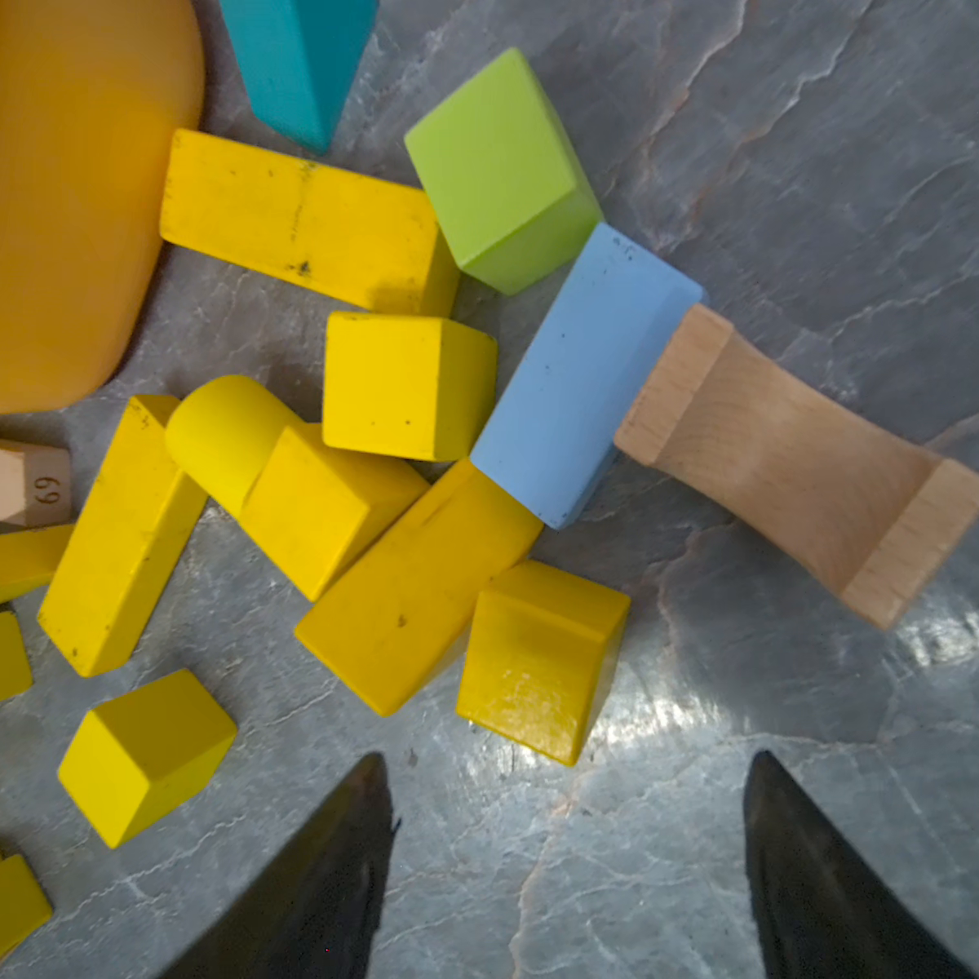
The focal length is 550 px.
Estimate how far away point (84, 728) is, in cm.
16.4
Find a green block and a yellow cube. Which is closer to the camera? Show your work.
Green block: pixel (506, 185), depth ~ 11.2 cm
Yellow cube: pixel (152, 742), depth ~ 16.5 cm
Depths: 11.2 < 16.5
Closer to the camera: green block
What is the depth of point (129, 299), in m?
0.17
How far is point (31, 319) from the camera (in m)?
0.15
